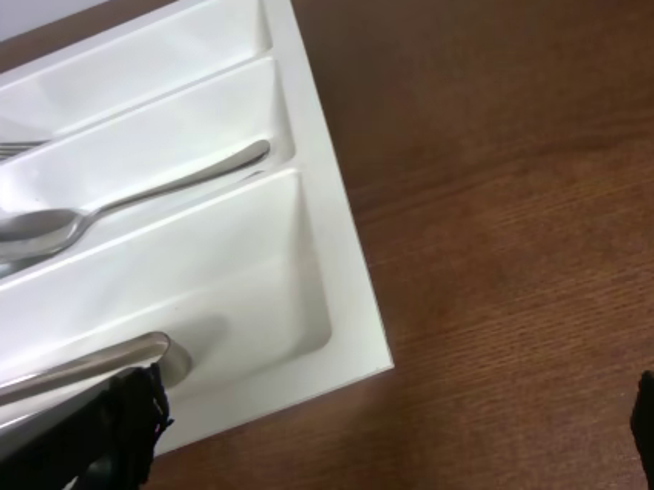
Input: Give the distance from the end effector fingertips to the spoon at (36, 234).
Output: approx. 30.8 centimeters
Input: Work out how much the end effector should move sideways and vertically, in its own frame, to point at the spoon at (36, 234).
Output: left 22.3 centimeters / down 7.0 centimeters
